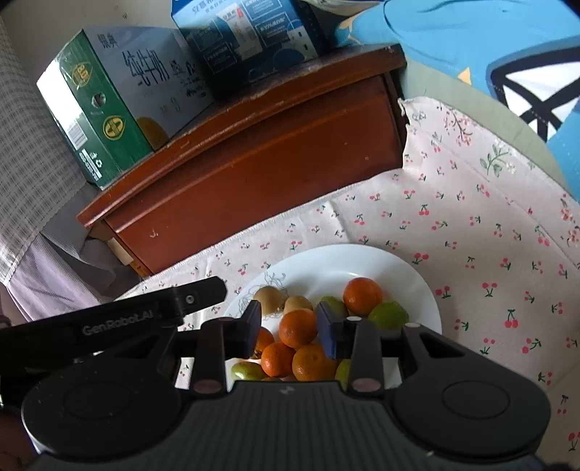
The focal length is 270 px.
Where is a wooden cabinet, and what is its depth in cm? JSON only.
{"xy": [253, 156], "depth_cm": 31.7}
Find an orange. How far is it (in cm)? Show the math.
Pixel: (297, 325)
Endpoints: (295, 309), (299, 347)
Apparent size = sqrt((299 - 295)^2 + (347 - 309)^2) = 38 px
Real size ≈ 3.0 cm
Distance from the camera = focal length * real size / apparent size = 270 * 3.0 / 38 = 21.3 cm
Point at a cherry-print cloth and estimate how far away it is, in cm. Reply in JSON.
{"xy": [471, 232], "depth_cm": 22.4}
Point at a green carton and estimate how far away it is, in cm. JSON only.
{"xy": [108, 108], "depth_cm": 23.8}
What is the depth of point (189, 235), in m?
0.379
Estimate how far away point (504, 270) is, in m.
0.181
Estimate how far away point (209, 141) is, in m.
0.283
